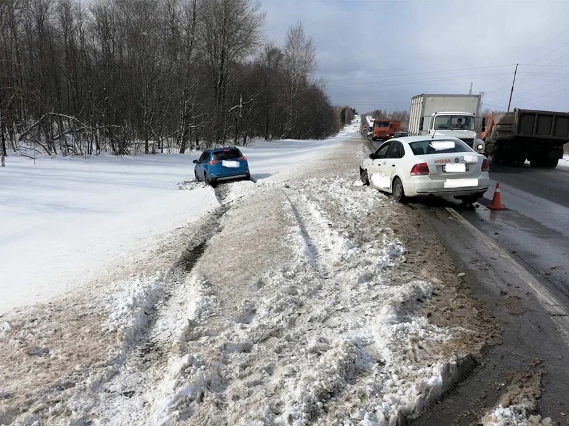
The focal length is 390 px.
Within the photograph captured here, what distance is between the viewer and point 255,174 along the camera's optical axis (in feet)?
60.7

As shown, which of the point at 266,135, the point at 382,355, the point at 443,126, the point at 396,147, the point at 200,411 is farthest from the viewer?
the point at 266,135

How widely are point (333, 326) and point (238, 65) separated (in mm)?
38096

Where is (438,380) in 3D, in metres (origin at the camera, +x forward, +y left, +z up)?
(2.94, -1.15, -1.26)

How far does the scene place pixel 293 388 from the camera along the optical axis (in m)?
2.90

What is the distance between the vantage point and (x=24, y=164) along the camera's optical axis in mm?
17311

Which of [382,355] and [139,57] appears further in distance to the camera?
[139,57]

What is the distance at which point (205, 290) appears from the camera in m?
4.76

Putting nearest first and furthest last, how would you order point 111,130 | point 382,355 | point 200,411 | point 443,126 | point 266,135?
1. point 200,411
2. point 382,355
3. point 443,126
4. point 111,130
5. point 266,135

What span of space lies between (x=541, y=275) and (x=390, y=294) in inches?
87.6

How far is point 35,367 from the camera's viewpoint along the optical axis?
3.24 meters

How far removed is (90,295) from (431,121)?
656 inches

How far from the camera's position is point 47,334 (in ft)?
12.4

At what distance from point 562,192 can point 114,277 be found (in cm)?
1244

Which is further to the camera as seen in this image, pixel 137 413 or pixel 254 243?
pixel 254 243

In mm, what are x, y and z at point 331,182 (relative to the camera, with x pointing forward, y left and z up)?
(12773, -1528, 1005)

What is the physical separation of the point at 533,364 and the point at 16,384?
13.6ft

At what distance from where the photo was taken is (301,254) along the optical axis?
5.87m

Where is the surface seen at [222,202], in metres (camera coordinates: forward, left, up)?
(11.84, 1.92, 0.33)

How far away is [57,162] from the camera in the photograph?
62.4ft

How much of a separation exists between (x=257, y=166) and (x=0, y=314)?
19374mm

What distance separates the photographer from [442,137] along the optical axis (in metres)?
9.55

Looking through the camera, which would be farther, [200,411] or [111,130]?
[111,130]
